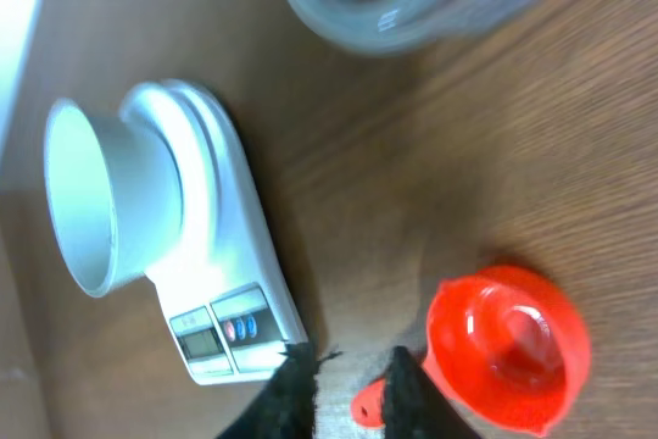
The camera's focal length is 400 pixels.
Centering the tool tip on the scoop @ x=508, y=359 calls for a sideways translation of 6.5 centimetres to the right.
Looking down the gripper's axis, the fingertips are behind the scoop @ x=508, y=359 by 5.5 centimetres.
Along where the gripper points, the separation between its tips and the scale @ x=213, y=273 is 15.9 centimetres.
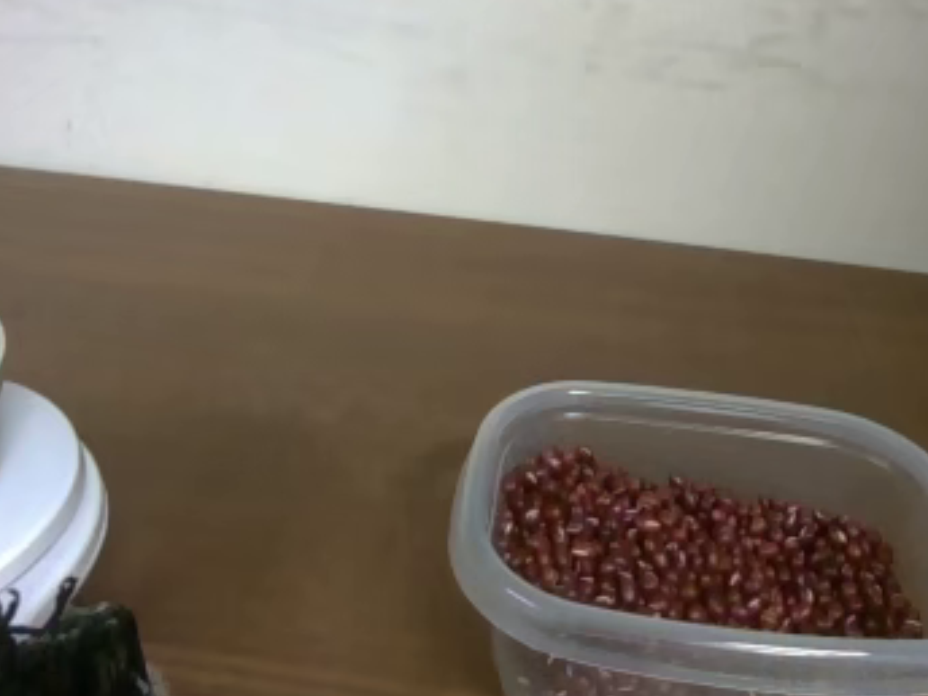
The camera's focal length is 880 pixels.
Centering the tool tip on the bowl @ x=648, y=686 calls for a sideways translation of 1.9 centimetres to the right.
Looking down the gripper's axis, the fingertips are behind the bowl @ x=648, y=686 by 10.8 centimetres.
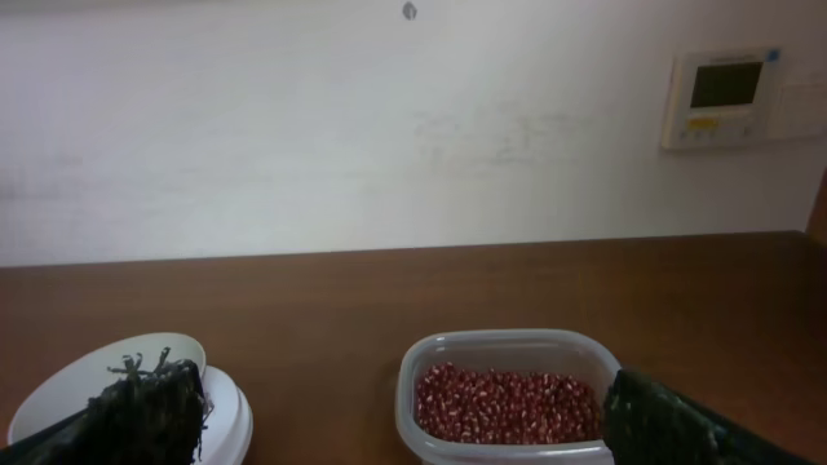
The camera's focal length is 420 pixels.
Centering the tool tip on the bowl @ x=552, y=350 calls for a sideways translation of 11.4 centimetres to the right.
Looking down the gripper's axis, the fingertips are behind the bowl @ x=552, y=350 by 19.7 centimetres.
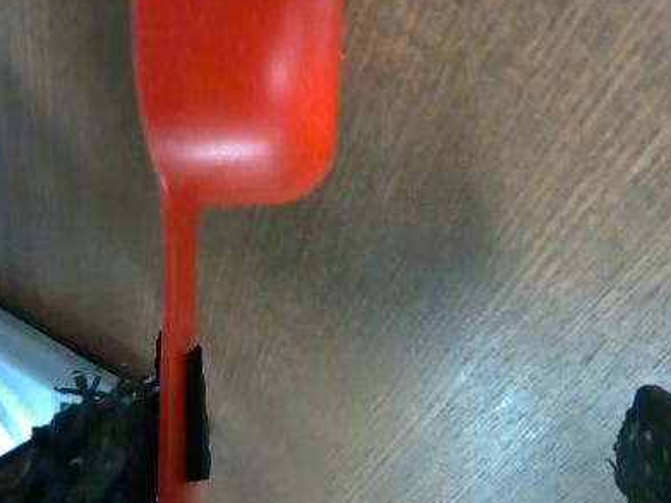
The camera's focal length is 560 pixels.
Centering the tool tip on the scoop calls for a sideways translation of 3.1 centimetres to the left.
Looking down the gripper's axis, the fingertips are behind the scoop by 2.0 centimetres.
